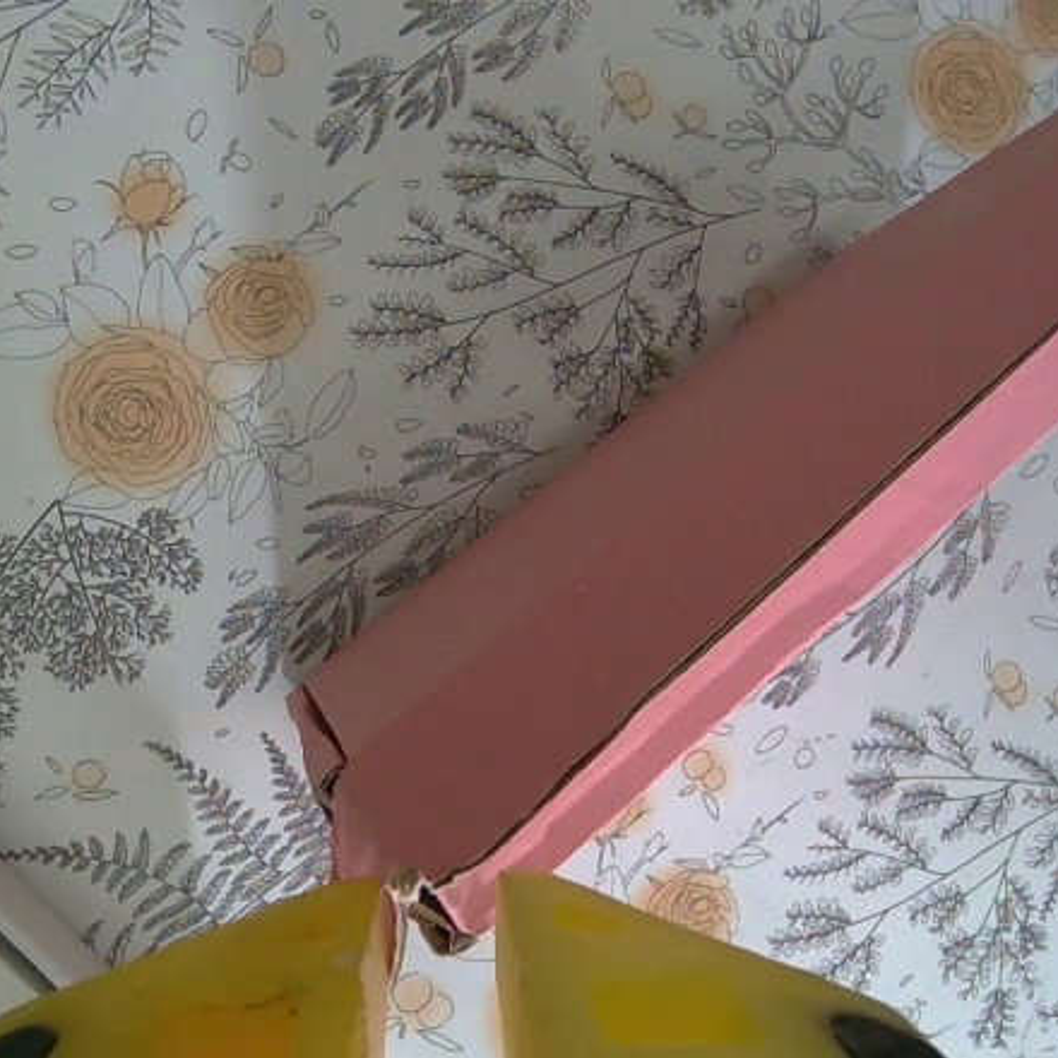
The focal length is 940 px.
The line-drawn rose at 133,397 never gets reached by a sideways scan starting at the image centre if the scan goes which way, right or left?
right

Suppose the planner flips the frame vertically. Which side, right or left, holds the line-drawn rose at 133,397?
left

